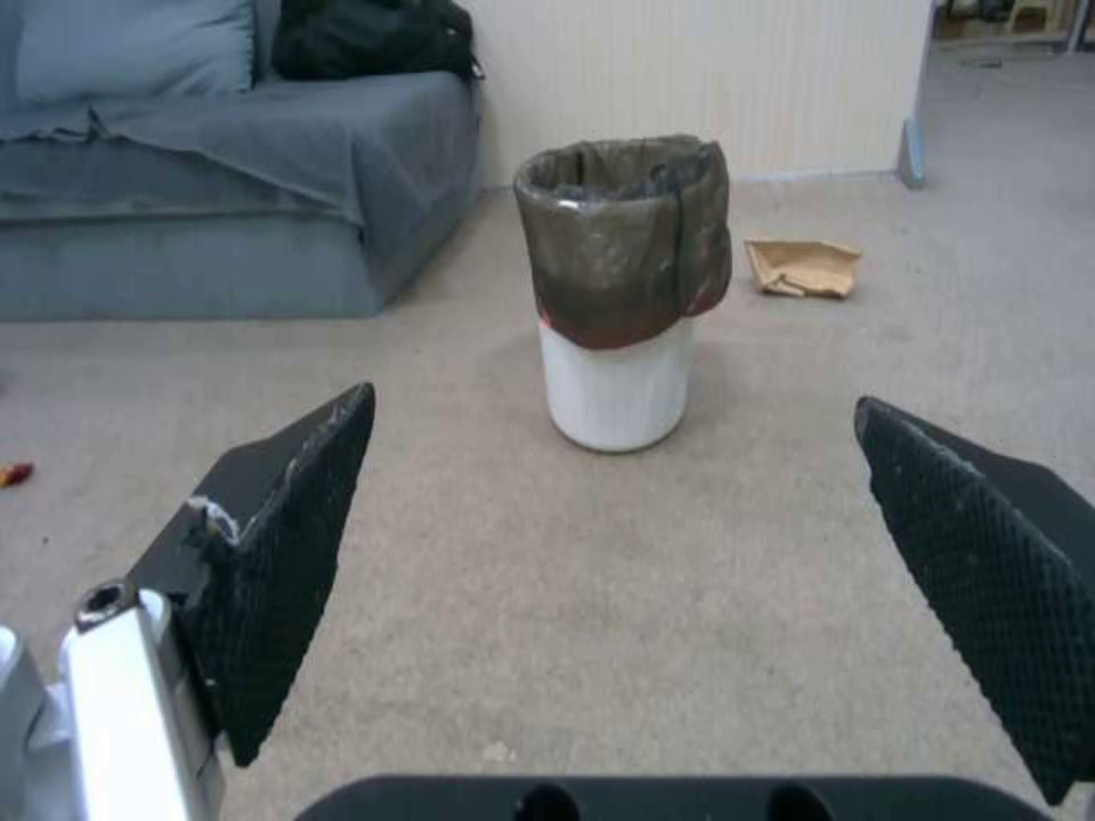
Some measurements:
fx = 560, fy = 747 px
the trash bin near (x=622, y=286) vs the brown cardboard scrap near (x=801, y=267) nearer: the trash bin
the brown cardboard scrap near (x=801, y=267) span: 18.0 centimeters
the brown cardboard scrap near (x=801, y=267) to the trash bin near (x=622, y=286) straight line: 56.3 centimeters
